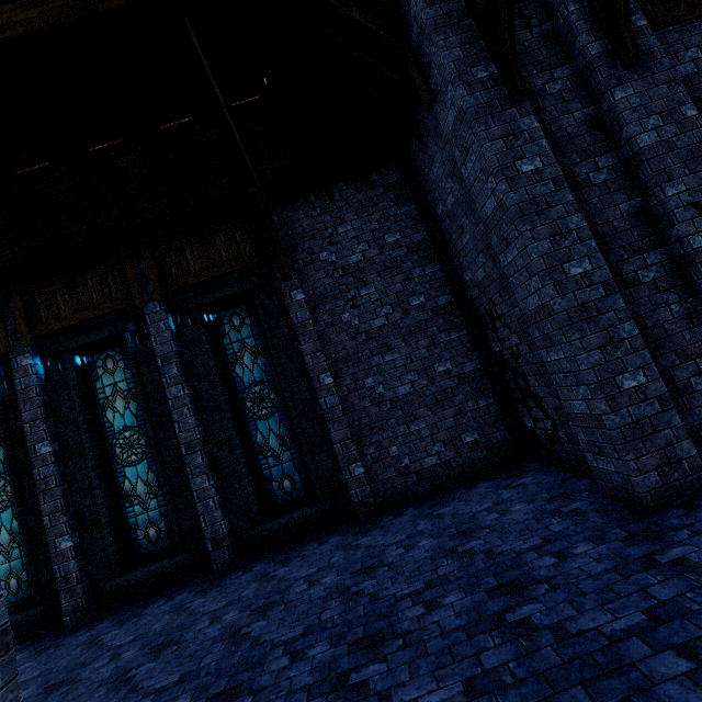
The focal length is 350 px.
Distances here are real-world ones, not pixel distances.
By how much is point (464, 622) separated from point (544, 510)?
2.28 metres

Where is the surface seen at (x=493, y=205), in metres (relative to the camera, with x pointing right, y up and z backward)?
(1.98, 2.03, -4.90)

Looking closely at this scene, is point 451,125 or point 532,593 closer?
point 532,593

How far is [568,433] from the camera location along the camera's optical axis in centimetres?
553

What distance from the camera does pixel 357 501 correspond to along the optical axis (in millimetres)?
7059

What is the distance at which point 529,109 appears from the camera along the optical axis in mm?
4699

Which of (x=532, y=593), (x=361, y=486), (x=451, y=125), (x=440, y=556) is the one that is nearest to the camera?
(x=532, y=593)

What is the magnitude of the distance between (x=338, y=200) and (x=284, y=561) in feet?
24.8

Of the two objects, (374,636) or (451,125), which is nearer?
(374,636)

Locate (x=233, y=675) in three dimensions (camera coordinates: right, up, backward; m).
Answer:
(-1.25, -3.44, -3.72)

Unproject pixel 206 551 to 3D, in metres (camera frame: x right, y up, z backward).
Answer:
(-2.96, -4.11, -7.21)

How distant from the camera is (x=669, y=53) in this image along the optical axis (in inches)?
202

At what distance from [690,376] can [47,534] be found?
1120 centimetres

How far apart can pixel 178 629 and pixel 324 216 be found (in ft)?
26.2

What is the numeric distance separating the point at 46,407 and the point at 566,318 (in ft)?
32.3

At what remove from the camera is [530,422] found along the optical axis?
262 inches

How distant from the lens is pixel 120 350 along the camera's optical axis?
318 inches

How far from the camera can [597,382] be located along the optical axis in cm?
416

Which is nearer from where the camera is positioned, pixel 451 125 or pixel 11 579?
pixel 451 125

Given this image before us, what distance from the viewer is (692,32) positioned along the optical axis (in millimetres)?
5176

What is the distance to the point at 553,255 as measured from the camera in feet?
14.4

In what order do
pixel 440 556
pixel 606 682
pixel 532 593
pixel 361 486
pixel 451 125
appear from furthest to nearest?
pixel 361 486, pixel 451 125, pixel 440 556, pixel 532 593, pixel 606 682

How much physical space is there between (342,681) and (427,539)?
8.12 ft
